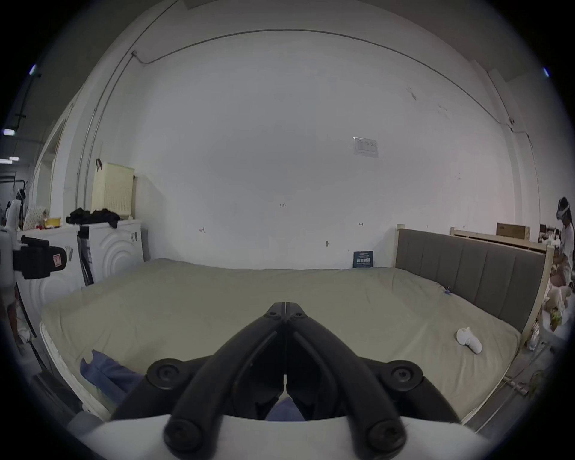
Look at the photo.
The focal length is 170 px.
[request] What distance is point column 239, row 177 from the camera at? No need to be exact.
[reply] 48 inches.
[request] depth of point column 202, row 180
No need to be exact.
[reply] 48 inches.
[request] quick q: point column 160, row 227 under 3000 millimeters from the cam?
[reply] Yep.
